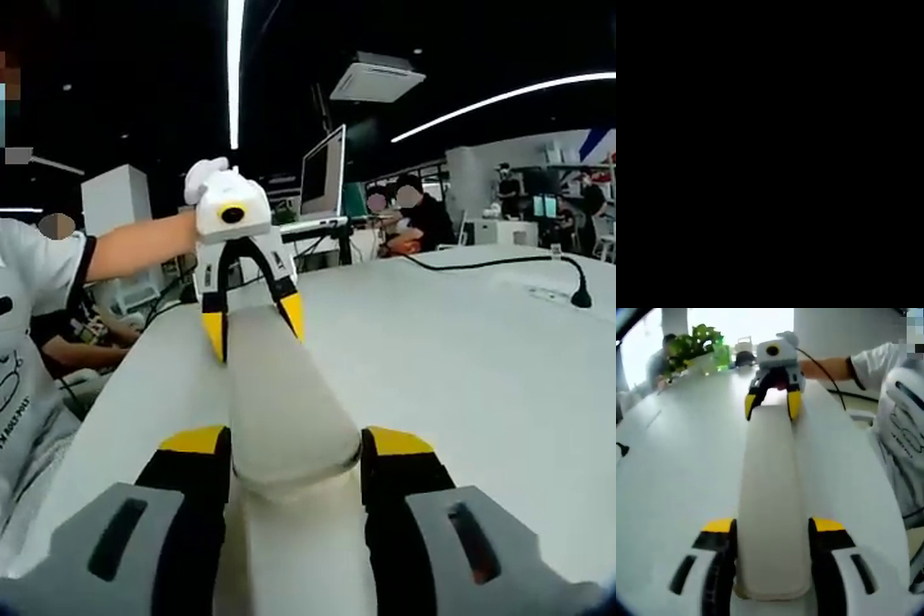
I wonder if the cutlery case at pixel <275, 392> is further away from the camera than the white glove at pixel <202, 178>. no
Is the spot at pixel <434, 518> nearer than 3 inches to the camera or not? yes
Is the distance from the camera to the spot at pixel <334, 189> greater than the distance to the spot at pixel <364, 144>? no
please estimate depth for the spot at pixel <203, 404> Approximately 7.6 inches.
